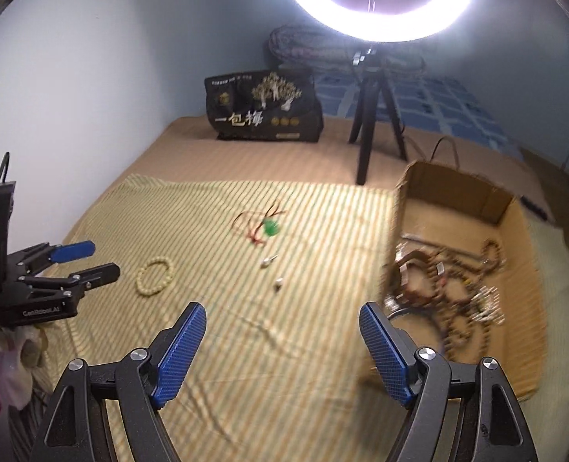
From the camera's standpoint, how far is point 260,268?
268mm

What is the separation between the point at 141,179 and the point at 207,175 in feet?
0.542

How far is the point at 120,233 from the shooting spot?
0.341 m

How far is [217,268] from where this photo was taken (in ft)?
0.903

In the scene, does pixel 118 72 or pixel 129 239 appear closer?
pixel 129 239

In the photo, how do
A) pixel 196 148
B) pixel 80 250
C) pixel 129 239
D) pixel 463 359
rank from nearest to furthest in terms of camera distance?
pixel 463 359
pixel 80 250
pixel 129 239
pixel 196 148

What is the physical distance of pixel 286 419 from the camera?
16.0cm

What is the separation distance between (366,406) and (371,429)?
0.023 metres

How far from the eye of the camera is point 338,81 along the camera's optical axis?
0.790 metres

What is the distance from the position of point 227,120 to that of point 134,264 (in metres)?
0.337

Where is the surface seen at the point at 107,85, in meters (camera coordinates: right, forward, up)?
(-0.419, 0.380, 0.353)

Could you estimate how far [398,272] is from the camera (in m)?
0.210

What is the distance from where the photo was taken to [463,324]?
177 millimetres

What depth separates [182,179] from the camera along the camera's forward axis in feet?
1.378

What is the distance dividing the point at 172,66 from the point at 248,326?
72.5 centimetres

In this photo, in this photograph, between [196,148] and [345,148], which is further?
[196,148]

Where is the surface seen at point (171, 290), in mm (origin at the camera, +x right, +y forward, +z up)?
(-136, 262, -71)

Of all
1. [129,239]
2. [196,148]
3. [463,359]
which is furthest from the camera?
[196,148]

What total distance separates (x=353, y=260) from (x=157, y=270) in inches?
9.66

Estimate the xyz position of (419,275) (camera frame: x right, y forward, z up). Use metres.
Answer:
(0.144, 0.226, -0.046)

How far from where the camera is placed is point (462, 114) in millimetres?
566

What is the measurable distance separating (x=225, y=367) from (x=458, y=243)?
0.969 feet
